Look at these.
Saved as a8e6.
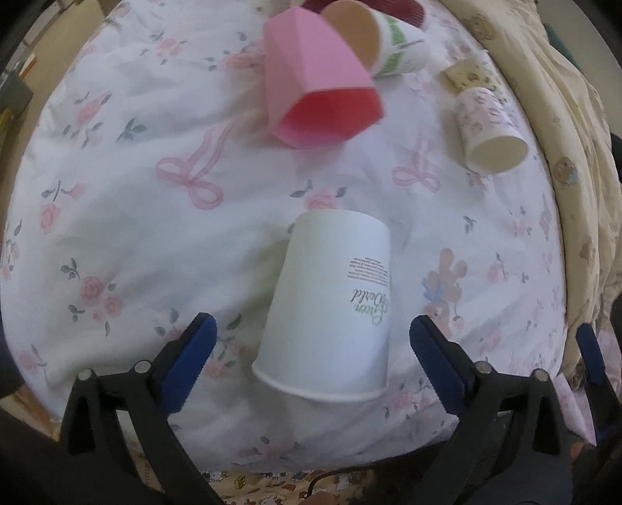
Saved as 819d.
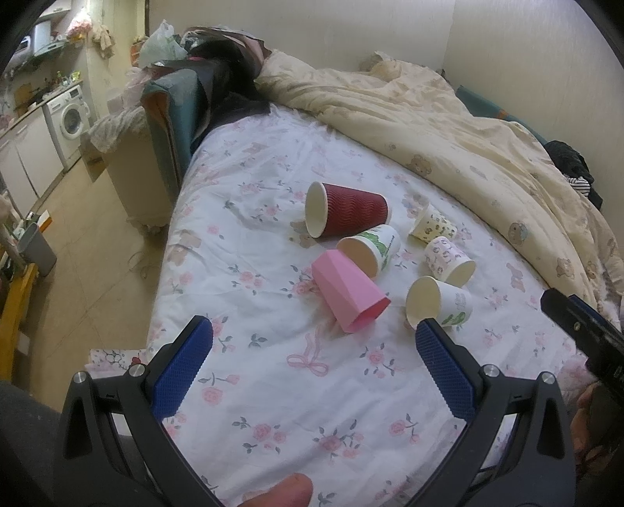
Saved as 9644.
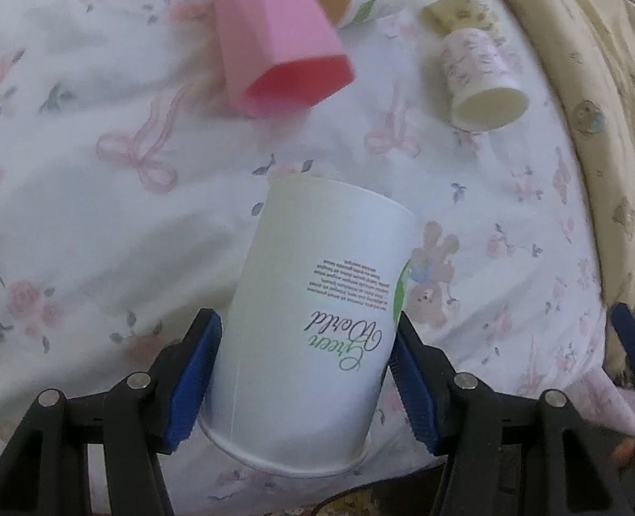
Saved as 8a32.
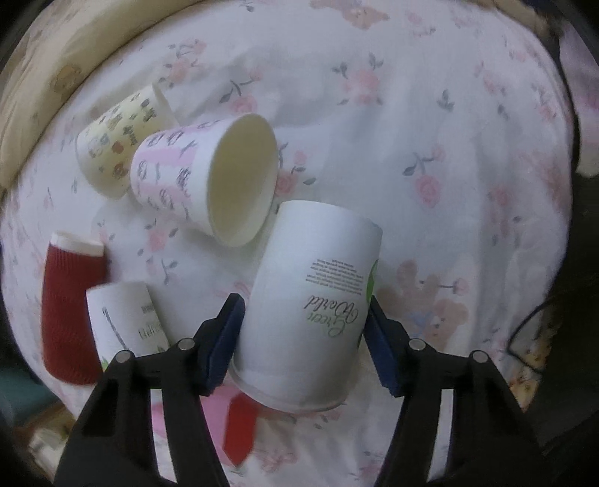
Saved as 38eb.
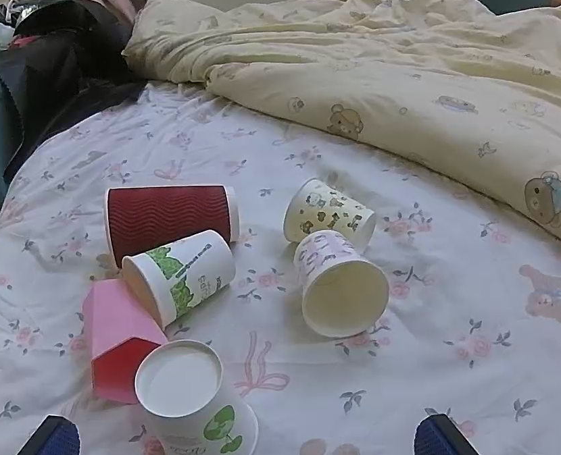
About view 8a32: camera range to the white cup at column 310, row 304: 3.2 in
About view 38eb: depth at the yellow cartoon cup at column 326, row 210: 15.0 in
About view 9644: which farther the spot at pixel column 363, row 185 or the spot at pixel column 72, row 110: the spot at pixel column 363, row 185
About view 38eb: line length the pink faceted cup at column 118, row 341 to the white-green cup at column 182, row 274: 3.2 in
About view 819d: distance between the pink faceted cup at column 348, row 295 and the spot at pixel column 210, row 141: 19.4 in
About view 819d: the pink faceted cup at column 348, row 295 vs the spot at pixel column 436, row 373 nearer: the spot at pixel column 436, row 373
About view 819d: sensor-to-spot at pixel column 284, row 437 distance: 7.3 in
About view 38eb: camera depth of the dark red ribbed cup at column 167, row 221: 15.2 in
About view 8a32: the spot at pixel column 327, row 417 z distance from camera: 5.9 in
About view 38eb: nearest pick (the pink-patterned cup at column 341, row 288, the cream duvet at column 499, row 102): the pink-patterned cup
